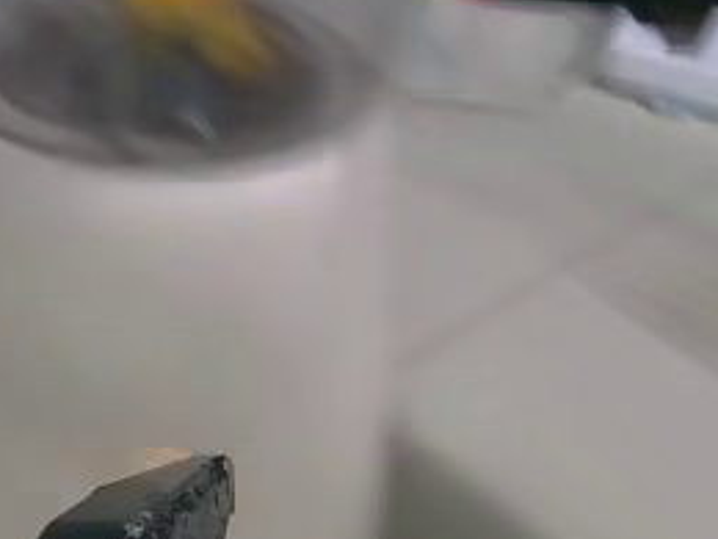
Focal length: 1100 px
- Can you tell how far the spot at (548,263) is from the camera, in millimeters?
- 491 mm
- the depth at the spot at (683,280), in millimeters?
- 495 mm
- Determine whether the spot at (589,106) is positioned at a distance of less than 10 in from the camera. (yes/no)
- no
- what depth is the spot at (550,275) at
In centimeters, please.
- 48.4 cm
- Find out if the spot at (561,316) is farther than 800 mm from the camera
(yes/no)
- no
